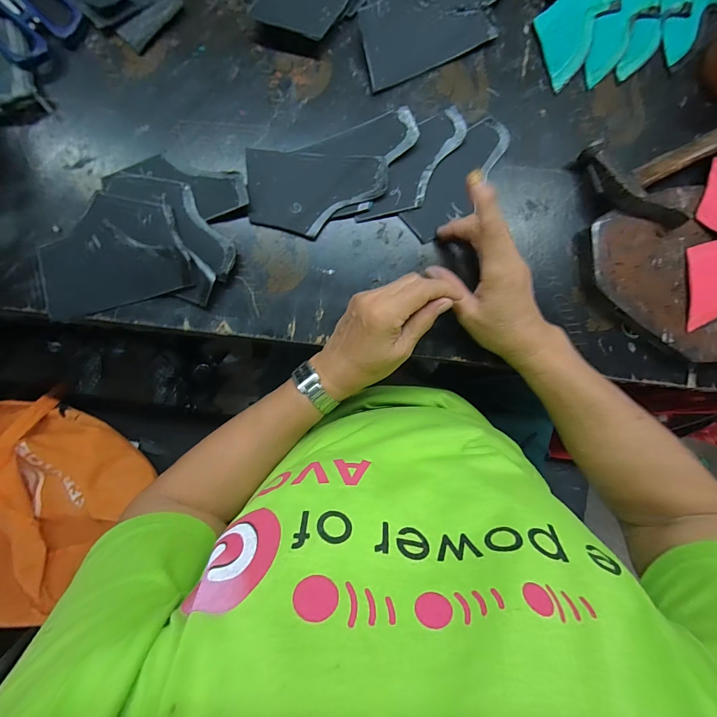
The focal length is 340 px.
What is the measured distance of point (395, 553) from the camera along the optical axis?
0.643 feet

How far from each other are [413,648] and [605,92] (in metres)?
0.52

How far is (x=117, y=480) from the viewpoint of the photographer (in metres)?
0.50

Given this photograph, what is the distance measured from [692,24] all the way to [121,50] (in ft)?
1.94

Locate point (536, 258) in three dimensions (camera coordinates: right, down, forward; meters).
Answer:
(0.186, -0.105, 0.359)

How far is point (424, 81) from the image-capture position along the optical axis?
35.4cm

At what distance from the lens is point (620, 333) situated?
36.0 centimetres

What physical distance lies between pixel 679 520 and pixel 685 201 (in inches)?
11.93

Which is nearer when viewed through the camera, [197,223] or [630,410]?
[630,410]

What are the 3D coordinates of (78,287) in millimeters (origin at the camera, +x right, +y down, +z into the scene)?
(-268, -68, 326)

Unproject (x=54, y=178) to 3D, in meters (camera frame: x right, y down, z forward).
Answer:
(-0.300, -0.178, 0.336)

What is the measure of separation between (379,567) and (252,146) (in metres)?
0.38

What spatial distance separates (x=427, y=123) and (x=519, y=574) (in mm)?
388

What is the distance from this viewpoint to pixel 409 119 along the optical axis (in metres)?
0.34

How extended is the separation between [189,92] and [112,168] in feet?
0.36

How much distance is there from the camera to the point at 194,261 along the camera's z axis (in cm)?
32.8

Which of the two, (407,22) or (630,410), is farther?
(407,22)

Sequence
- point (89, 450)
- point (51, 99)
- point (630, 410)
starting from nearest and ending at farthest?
point (630, 410)
point (51, 99)
point (89, 450)

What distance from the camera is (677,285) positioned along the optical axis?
34.4cm

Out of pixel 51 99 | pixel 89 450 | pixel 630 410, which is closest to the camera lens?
pixel 630 410

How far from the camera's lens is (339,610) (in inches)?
6.55

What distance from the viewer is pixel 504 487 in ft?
0.78
